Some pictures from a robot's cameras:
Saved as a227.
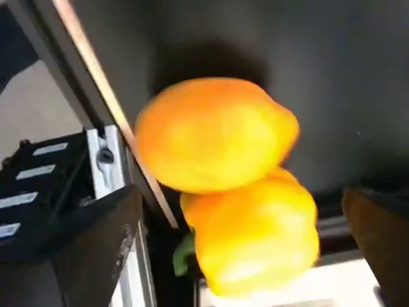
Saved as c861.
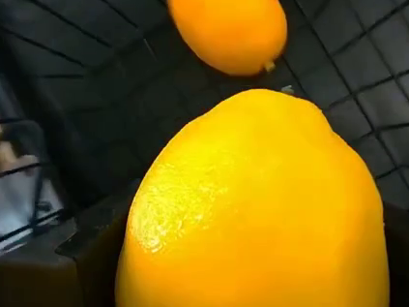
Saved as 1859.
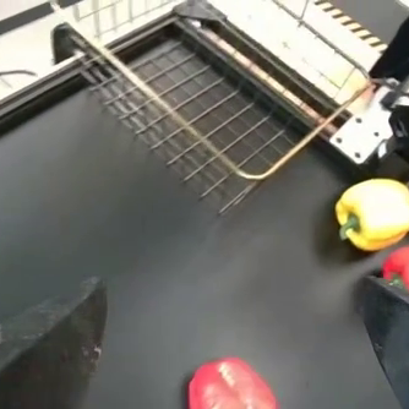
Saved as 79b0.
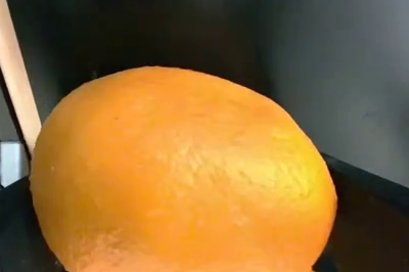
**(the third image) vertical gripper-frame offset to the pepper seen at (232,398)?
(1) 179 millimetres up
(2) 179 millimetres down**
2

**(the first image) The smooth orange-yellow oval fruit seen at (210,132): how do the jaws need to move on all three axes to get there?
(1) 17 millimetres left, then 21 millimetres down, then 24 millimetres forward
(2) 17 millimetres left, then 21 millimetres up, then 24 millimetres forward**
2

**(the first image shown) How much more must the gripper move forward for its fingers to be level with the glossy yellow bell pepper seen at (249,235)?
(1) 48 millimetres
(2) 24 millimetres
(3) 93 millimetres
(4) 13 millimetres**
2

